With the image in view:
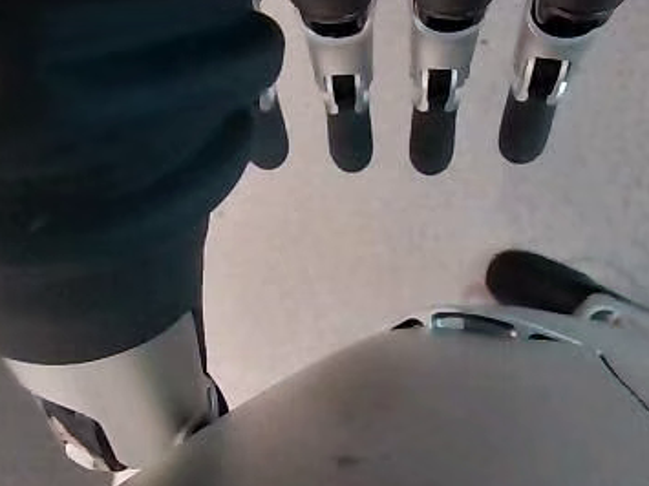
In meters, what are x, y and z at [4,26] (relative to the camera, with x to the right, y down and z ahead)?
(-0.031, -0.021, 0.060)

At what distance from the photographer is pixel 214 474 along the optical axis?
0.265 feet

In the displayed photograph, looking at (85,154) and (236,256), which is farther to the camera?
(236,256)

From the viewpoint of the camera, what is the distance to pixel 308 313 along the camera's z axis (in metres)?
0.678

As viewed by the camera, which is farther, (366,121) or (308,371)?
(366,121)

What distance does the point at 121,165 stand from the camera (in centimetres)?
7.9

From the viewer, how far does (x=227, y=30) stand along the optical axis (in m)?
0.078

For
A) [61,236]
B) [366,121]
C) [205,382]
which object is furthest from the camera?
[366,121]

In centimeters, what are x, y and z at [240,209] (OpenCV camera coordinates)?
(-10.4, -4.1, 73.1)

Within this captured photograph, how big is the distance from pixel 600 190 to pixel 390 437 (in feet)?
1.986

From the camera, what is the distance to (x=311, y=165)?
703 millimetres

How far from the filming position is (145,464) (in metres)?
0.139

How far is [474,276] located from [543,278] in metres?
0.077

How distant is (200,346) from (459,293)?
517 mm

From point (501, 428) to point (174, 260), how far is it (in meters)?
0.059

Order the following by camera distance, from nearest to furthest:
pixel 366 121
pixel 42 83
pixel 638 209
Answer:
pixel 42 83 < pixel 366 121 < pixel 638 209

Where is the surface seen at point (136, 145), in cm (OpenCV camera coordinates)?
(-2.4, -1.3, 7.8)

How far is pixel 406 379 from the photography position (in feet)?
0.315

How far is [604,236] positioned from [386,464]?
599 mm

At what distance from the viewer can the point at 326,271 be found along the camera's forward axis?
67.7 centimetres

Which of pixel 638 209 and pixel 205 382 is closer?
pixel 205 382

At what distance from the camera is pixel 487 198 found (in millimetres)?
639

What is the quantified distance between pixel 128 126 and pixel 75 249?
23mm
